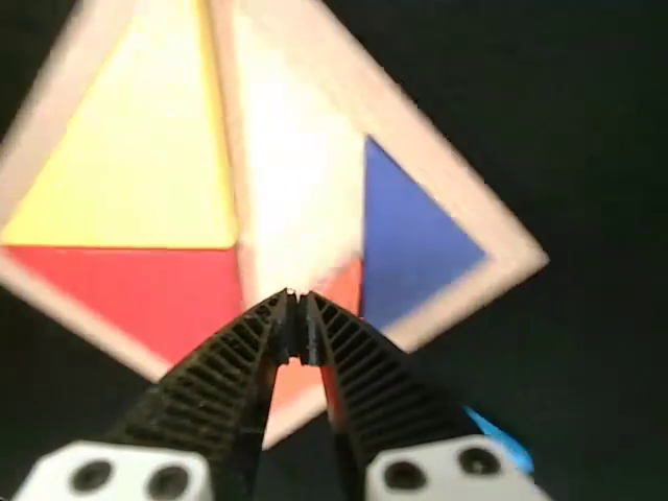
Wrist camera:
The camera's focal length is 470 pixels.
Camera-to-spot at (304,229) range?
148 millimeters
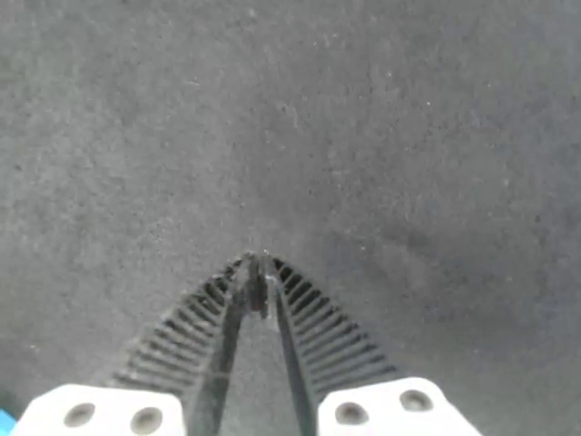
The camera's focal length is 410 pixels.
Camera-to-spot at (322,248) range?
144 millimeters
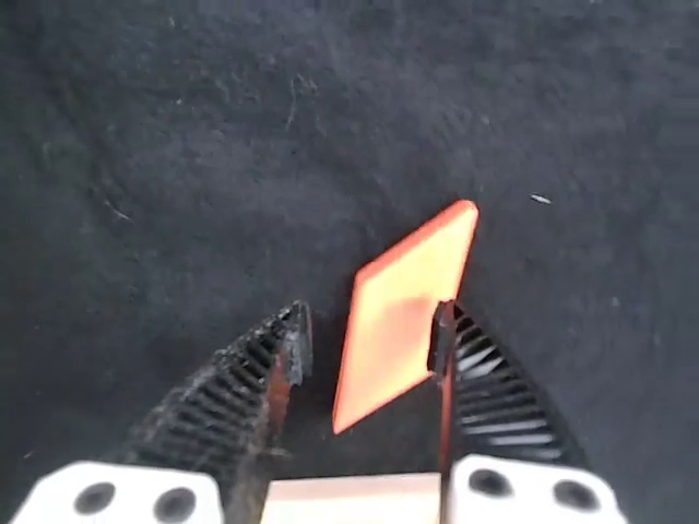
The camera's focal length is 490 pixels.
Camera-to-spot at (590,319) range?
158 millimeters
